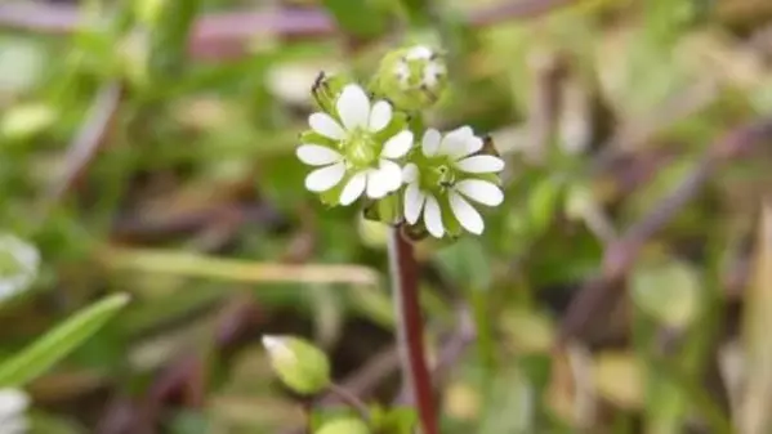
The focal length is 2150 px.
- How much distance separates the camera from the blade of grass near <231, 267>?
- About 0.164 m
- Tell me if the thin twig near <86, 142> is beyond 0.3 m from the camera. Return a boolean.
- False
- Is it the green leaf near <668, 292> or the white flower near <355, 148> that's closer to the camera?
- The white flower
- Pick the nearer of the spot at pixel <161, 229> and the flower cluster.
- The flower cluster
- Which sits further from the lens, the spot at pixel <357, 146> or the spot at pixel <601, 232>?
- The spot at pixel <601, 232>
